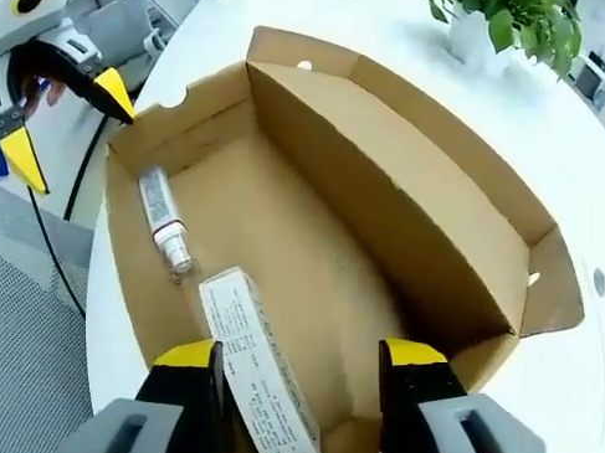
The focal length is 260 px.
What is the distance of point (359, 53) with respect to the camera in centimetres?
27.3

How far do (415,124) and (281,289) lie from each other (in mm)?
222

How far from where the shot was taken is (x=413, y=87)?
0.241 m

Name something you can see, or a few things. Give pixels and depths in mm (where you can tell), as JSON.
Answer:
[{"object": "carton", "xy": [259, 372], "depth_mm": 109}, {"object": "grey mesh chair", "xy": [6, 333]}, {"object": "tube", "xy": [164, 224], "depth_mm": 197}]

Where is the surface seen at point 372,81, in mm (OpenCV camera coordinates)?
(85, -177, 276)

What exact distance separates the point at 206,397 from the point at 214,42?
63.0cm

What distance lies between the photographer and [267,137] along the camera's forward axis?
272 millimetres

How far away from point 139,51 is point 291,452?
2085mm

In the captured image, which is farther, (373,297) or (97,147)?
(97,147)

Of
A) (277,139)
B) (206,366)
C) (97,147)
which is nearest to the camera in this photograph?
(206,366)

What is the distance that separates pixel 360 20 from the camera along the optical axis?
18.69 inches

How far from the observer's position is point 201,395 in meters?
0.063

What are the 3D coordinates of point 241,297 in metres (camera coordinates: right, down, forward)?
(-0.033, 0.038, 0.134)

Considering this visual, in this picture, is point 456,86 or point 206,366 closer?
point 206,366

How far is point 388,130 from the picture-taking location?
0.632 feet

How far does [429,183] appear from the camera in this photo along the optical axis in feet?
0.492

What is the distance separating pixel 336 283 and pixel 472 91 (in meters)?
0.389

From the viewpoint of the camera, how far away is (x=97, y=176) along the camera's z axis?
55.91 inches
